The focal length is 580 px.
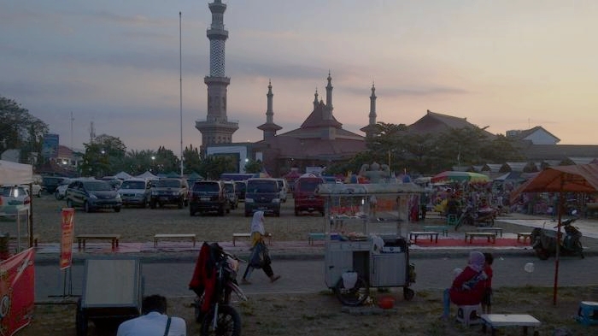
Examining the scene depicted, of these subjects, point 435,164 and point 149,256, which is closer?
point 149,256

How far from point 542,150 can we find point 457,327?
59332 mm

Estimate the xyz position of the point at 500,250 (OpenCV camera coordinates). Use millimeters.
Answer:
(5297, 2159, 15289)

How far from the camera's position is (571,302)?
9.62 meters

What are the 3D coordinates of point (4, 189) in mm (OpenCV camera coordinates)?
(-12655, 918, 24969)

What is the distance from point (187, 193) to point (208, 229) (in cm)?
1424

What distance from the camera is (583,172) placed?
9195 millimetres

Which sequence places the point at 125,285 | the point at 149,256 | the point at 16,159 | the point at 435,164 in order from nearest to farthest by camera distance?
the point at 125,285
the point at 149,256
the point at 16,159
the point at 435,164

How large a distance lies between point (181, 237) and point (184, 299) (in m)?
6.26

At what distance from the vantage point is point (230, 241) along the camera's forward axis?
16922mm

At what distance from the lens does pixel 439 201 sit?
1179 inches

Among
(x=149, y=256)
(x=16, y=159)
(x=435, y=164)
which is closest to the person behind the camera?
(x=149, y=256)

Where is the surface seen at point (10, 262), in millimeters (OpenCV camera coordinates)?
(-3551, 1157, 7152)

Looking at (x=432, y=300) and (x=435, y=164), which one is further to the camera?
(x=435, y=164)

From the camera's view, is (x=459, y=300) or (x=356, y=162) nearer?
(x=459, y=300)

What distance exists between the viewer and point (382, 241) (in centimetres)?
941

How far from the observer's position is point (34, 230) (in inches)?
777

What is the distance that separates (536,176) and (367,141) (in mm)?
42455

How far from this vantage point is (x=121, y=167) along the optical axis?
70.9m

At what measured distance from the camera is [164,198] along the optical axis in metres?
31.5

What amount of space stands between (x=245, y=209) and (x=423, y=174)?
86.1 ft

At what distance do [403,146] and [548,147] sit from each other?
921 inches

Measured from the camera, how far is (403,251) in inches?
376
